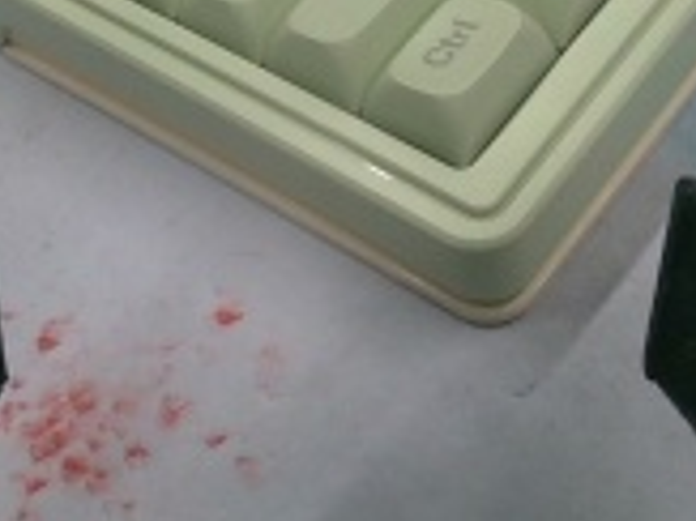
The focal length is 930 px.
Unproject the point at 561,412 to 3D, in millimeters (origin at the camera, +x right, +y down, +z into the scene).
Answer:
(29, 21, 129)

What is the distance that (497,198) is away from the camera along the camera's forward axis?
0.404 ft

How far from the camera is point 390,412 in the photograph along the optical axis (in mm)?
134

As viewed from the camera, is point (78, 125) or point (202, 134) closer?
point (202, 134)

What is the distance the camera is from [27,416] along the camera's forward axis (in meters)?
0.15

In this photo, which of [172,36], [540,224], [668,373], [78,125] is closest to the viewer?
[668,373]

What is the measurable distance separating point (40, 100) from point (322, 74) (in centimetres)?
7.7

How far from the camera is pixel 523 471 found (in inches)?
4.95

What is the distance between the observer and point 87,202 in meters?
0.17

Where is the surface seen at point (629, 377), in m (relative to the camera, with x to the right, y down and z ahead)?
(0.038, 0.016, 0.129)

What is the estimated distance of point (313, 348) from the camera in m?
0.14

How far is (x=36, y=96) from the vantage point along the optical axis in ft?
0.61

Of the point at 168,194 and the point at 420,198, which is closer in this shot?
the point at 420,198

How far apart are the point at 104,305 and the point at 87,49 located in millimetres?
44

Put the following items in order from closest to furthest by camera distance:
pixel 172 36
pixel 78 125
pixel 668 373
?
pixel 668 373, pixel 172 36, pixel 78 125

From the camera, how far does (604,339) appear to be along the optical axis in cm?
13.3

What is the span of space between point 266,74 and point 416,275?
37mm

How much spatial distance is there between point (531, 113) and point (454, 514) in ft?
0.18

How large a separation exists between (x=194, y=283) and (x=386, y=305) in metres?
0.03

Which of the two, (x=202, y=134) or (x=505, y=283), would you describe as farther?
(x=202, y=134)

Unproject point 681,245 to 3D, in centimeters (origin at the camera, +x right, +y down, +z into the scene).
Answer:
(3.5, -0.1, 10.1)

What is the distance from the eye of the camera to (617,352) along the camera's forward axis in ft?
0.43
